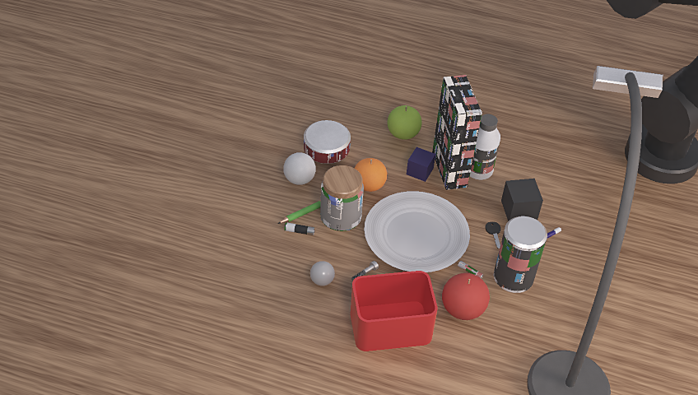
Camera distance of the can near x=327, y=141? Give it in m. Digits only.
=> 1.71
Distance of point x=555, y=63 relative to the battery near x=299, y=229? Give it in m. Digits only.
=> 0.68
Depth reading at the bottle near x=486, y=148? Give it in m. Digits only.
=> 1.65
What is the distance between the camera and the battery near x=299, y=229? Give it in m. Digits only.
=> 1.60
